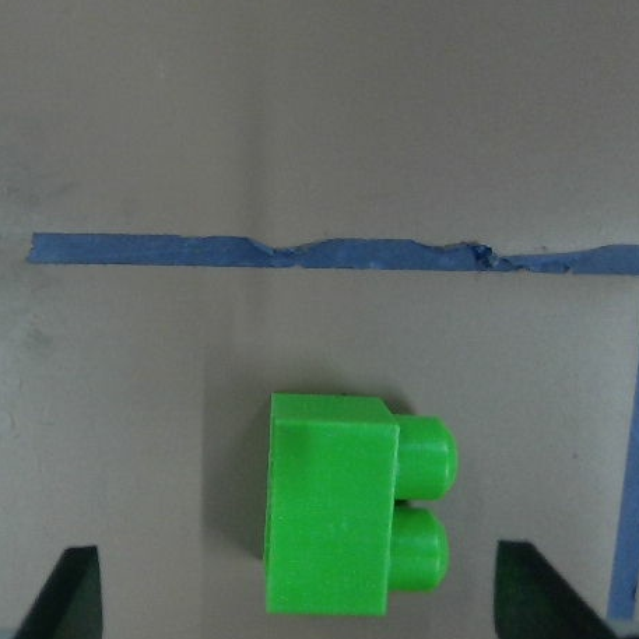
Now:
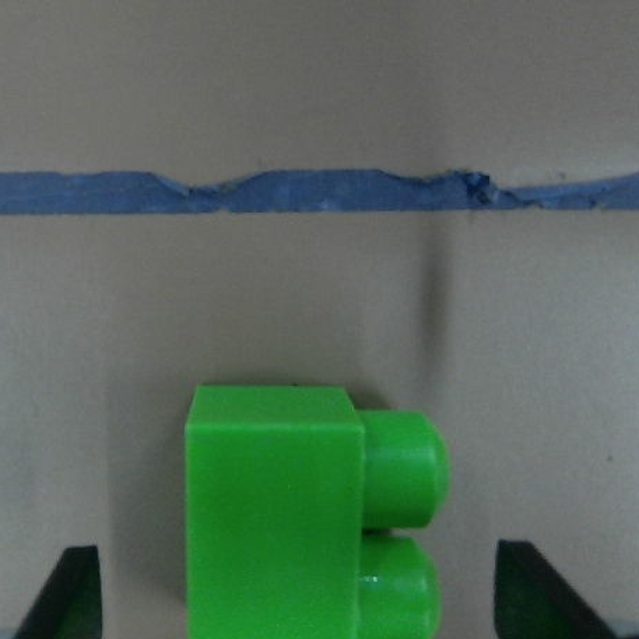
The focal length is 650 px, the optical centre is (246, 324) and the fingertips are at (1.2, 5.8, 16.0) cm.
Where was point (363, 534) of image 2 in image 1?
[395, 506]
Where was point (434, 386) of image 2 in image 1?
[447, 397]
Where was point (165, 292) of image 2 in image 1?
[252, 324]
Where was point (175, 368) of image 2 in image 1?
[256, 379]
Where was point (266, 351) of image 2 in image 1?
[324, 368]
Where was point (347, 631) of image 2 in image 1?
[381, 574]
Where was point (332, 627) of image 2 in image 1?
[370, 571]
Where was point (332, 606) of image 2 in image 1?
[370, 558]
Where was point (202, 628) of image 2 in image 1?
[277, 570]
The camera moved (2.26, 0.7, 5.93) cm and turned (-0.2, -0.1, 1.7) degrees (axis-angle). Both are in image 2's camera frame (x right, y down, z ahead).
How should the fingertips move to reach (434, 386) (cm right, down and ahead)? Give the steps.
In image 1: (447, 397)
Lens distortion: small, but the parallax is too slight for a reliable depth
Estimated depth ~ 16.6 cm
Right of the camera = (x - centre x) * depth / focal length = (434 - 246) * 16.6 / 650 = 4.8 cm
Down from the camera = (y - centre y) * depth / focal length = (386 - 324) * 16.6 / 650 = 1.6 cm
From the fingertips = (right, down, depth) - fingertips = (4.8, 1.6, 16.6) - (1.2, 5.8, 16.0) = (3.6, -4.2, 0.6) cm
Between the fingers? no
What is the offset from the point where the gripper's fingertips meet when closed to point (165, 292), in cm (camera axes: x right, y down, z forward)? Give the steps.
In image 1: (252, 324)
Lens distortion: small
Without the rotation = (252, 324) rotated by (0.2, 0.1, -1.7) degrees = (253, 322)
Shift in x = 253 - 165 = 88 px
Pixels from centre = 253 - 246 = 7 px
Depth = (focal length * move right - pixels from centre * move ahead) / shift = (650 * 2.26 - 7 * 5.93) / 88 = (1469 - 41.51) / 88 = 1427.49 / 88 = 16.2 cm
Right of the camera = (x - centre x) * depth / focal length = (165 - 246) * 16.2 / 650 = -2.0 cm
Down from the camera = (y - centre y) * depth / focal length = (292 - 324) * 16.2 / 650 = -0.8 cm
From the fingertips = (right, down, depth) - fingertips = (-2.0, -0.8, 16.2) - (1.2, 5.8, 16.0) = (-3.2, -6.6, 0.2) cm
Between the fingers? no
